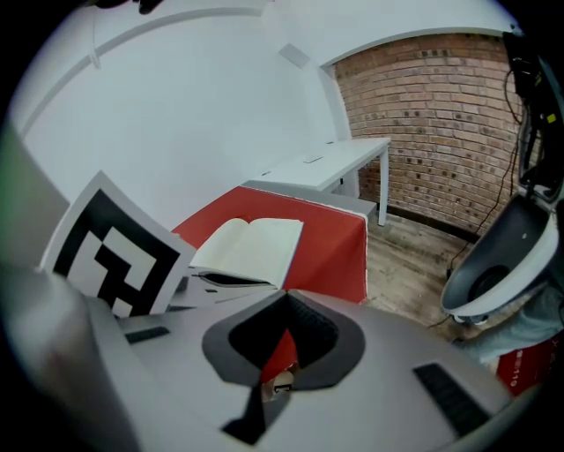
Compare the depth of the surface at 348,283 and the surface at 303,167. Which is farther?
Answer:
the surface at 303,167
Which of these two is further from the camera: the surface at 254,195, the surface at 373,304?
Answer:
the surface at 373,304
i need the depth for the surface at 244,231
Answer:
0.320 m
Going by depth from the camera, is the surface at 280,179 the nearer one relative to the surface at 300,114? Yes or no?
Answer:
yes
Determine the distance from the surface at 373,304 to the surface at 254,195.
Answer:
0.920 m
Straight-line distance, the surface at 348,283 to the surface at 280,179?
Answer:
0.495 m
